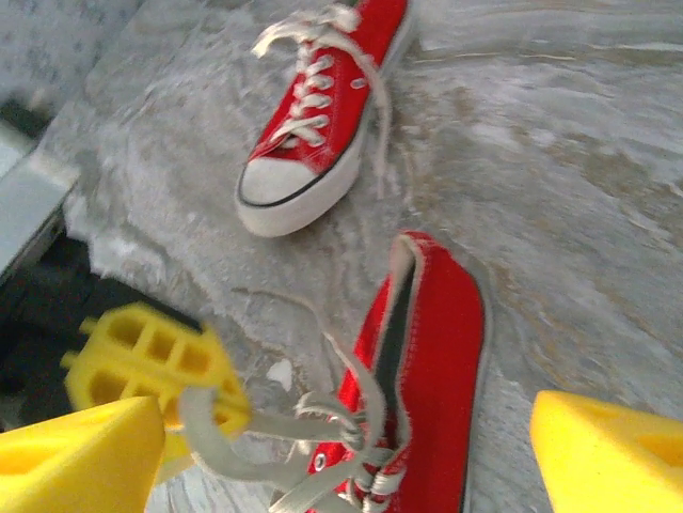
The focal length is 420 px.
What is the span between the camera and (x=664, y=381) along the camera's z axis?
199mm

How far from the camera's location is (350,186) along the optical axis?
1.055 ft

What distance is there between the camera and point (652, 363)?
0.204 meters

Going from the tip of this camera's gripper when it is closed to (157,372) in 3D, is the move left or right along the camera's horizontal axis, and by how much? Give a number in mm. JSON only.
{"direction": "left", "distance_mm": 61}

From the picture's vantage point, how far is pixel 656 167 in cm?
24.1

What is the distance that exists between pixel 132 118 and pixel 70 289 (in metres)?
0.435

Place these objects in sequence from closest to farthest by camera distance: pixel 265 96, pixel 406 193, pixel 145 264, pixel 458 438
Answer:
pixel 458 438, pixel 406 193, pixel 145 264, pixel 265 96

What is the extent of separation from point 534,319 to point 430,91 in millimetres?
197

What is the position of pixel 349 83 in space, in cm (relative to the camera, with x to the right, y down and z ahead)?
(0.5, -12.9, 31.0)

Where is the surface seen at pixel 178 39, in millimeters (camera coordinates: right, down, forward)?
(-210, -279, 528)

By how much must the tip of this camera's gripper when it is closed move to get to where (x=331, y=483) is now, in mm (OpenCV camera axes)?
(-5, 49, 62)

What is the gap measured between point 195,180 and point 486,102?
0.873 feet

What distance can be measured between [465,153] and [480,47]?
0.102 meters

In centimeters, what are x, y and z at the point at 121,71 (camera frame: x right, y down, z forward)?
(-29.8, -24.9, 55.4)

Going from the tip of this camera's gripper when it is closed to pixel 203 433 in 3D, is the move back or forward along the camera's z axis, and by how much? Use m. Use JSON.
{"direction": "forward", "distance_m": 0.037}

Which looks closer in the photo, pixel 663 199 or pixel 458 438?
pixel 458 438

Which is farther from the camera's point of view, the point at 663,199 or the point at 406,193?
the point at 406,193

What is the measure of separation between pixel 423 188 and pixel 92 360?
0.760 feet

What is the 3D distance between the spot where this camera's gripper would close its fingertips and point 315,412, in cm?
8.4

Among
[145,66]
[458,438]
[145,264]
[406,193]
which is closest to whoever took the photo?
[458,438]

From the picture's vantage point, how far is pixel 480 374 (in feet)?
0.750

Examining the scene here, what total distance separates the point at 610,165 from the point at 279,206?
0.210 m

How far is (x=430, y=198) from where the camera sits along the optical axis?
0.291 meters

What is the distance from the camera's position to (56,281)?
0.419ft

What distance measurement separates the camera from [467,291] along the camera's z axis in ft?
0.708

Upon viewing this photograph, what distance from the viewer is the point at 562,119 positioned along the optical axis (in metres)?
0.277

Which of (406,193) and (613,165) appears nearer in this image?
(613,165)
